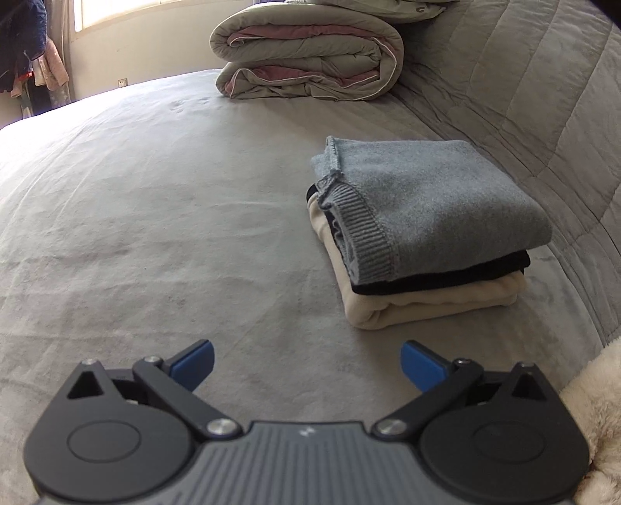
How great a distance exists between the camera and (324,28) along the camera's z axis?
52.2cm

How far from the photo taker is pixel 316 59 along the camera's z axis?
1.936 ft

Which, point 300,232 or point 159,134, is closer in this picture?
point 300,232

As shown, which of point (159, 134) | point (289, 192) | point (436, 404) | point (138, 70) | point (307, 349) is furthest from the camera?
point (138, 70)

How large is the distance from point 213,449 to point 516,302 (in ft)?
1.050

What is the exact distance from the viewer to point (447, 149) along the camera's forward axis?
0.243m

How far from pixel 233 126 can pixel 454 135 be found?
448mm

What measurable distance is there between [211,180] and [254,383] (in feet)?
0.927

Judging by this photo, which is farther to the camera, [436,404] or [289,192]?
[289,192]

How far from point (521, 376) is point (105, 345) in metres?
0.281

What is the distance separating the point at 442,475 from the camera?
1.62 inches

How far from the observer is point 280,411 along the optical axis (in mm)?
191

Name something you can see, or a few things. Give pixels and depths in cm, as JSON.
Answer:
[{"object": "black cloth", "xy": [466, 272], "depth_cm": 20.0}, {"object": "cream cloth", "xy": [427, 303], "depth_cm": 22.5}, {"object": "bed", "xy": [163, 217], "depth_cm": 31.5}, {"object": "grey sweater", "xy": [427, 202], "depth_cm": 18.0}]

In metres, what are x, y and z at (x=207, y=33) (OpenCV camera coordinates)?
(-0.709, -1.697, 1.448)

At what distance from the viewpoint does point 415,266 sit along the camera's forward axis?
0.558 feet

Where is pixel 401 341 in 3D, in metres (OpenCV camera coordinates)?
(0.080, 0.058, 0.231)

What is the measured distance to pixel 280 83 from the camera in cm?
61.0

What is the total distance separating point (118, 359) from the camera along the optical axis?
197mm
